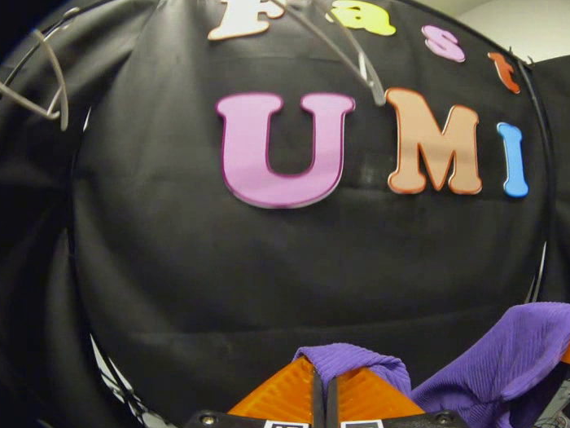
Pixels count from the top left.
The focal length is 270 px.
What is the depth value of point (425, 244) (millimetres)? about 533 millimetres
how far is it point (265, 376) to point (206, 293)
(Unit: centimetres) about 24.8 centimetres
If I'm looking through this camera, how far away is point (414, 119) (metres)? about 0.520 metres
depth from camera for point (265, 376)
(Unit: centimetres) about 46.7 centimetres
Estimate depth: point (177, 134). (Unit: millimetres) about 496 millimetres
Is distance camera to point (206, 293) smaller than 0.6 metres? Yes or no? yes
